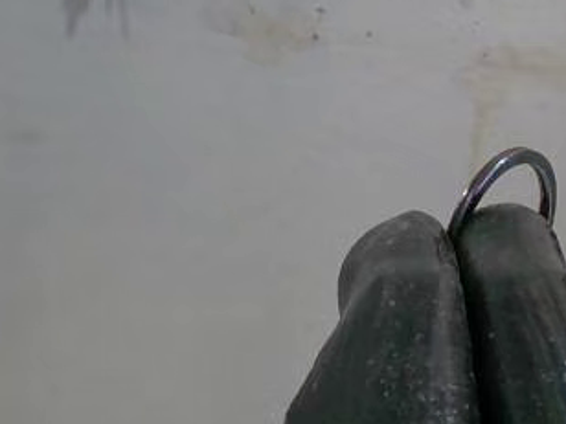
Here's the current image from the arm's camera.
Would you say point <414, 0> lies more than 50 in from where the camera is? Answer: No
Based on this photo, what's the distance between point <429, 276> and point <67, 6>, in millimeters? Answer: Just about 794 mm.
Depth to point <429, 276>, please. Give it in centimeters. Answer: It's about 7.3 cm away.
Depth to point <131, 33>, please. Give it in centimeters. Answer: I'd estimate 80.2 cm.
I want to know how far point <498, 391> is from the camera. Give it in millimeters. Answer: That's 63 mm.
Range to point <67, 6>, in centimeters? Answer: That's 79.9 cm.
